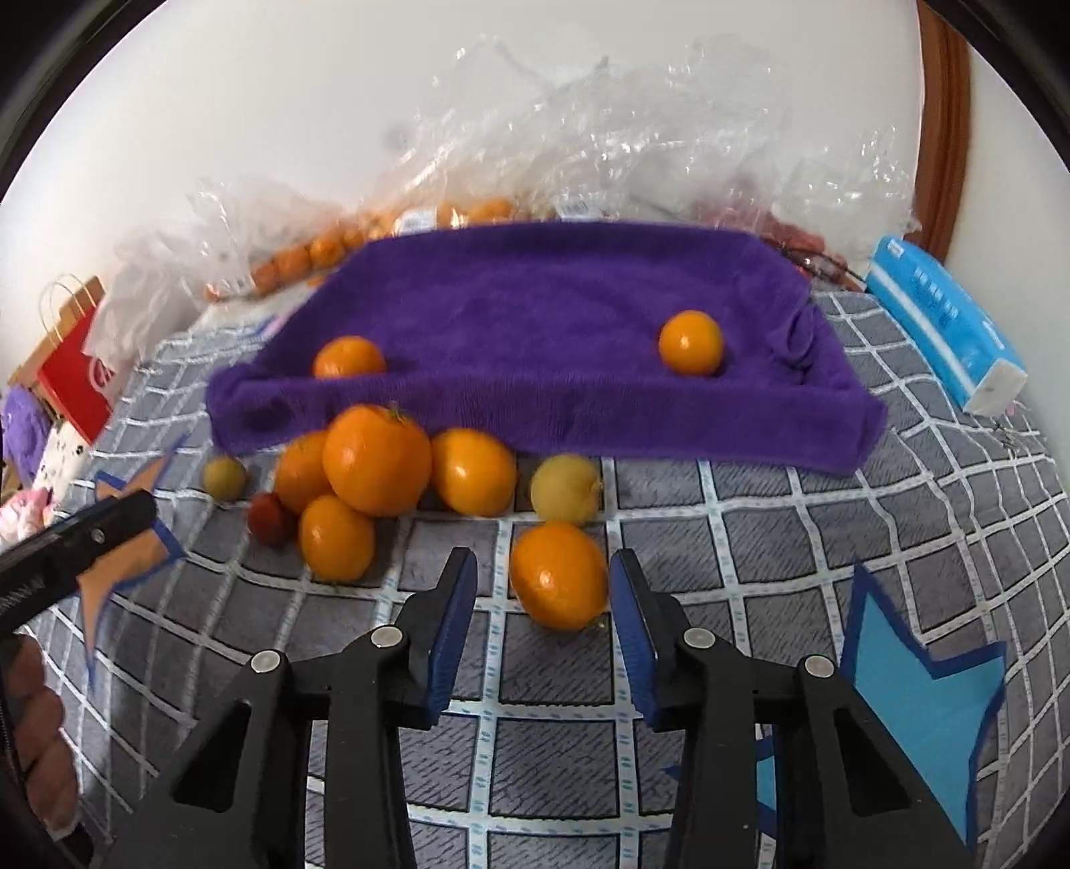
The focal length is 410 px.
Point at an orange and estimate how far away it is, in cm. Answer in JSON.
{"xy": [559, 574], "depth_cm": 11.8}
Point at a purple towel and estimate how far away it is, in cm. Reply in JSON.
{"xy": [521, 333], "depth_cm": 23.9}
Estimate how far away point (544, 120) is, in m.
0.299
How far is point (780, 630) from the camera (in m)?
0.119
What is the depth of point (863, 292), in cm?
27.0
